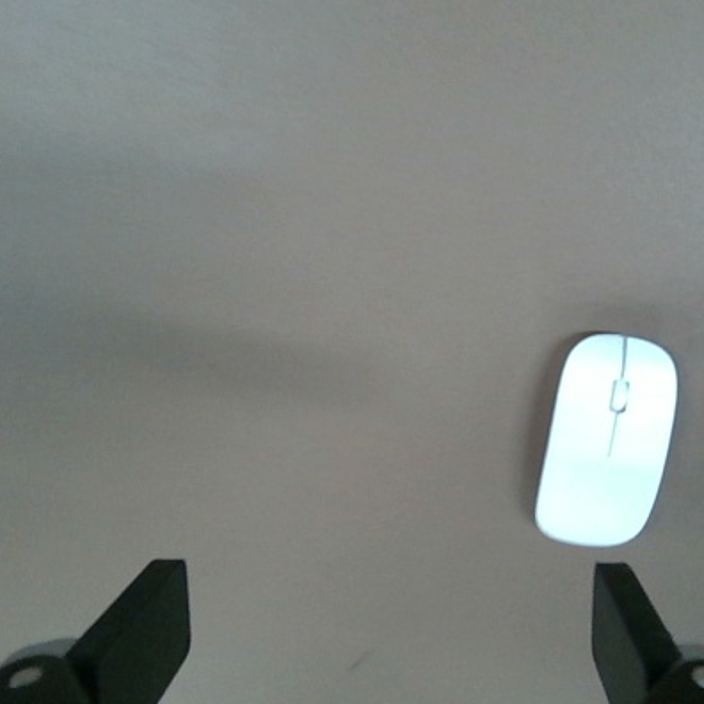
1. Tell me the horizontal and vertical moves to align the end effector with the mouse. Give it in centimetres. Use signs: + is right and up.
[+9.6, +2.0]
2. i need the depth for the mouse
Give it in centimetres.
32.4
